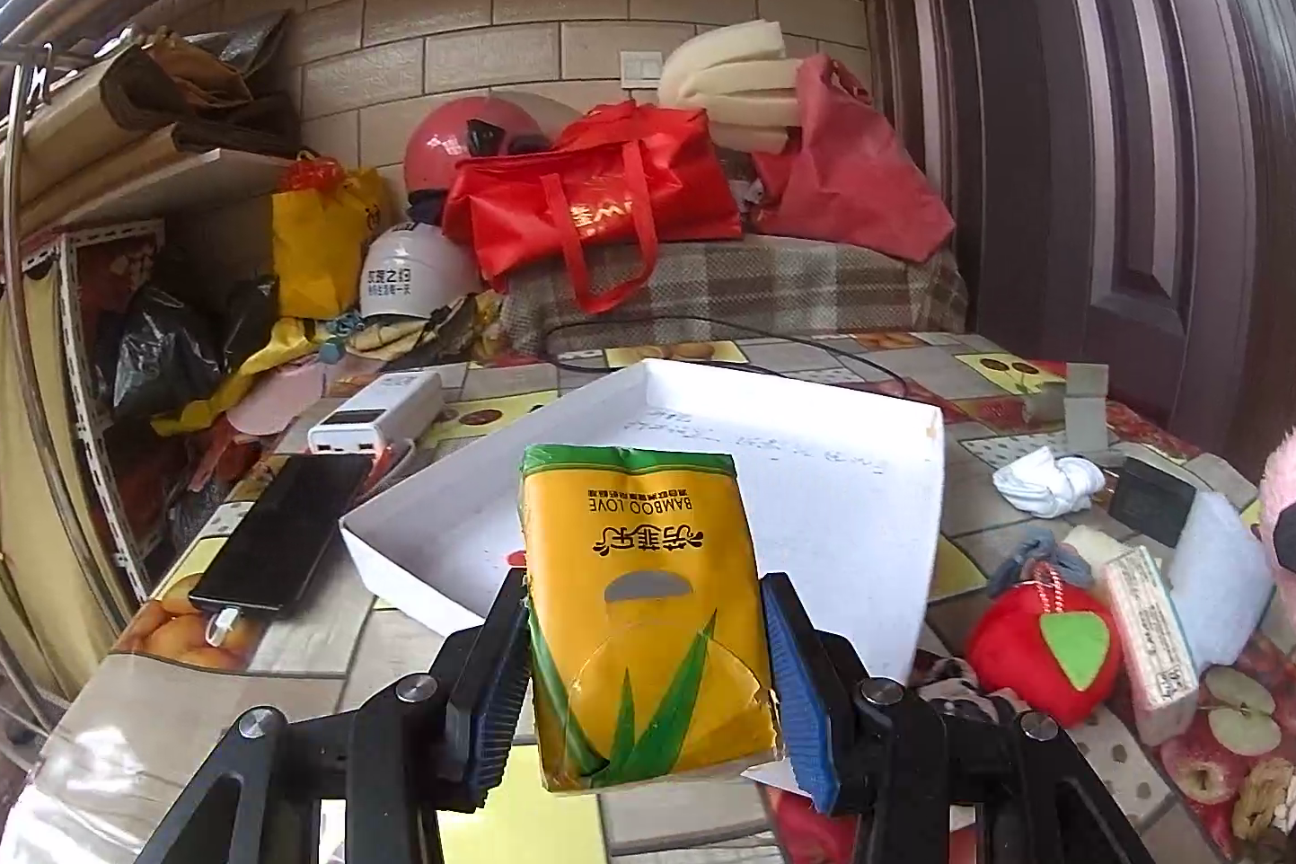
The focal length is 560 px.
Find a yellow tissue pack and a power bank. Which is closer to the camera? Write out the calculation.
Yellow tissue pack: at (645, 604), depth ≈ 10.0 cm
Power bank: at (375, 416), depth ≈ 39.1 cm
Depths: 10.0 < 39.1
Closer to the camera: yellow tissue pack
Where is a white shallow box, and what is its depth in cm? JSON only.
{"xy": [833, 452], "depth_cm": 38.7}
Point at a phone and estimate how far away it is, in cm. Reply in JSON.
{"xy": [281, 533], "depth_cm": 27.3}
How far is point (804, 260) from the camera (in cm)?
75.6
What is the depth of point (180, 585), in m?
0.238
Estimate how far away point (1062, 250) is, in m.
0.738
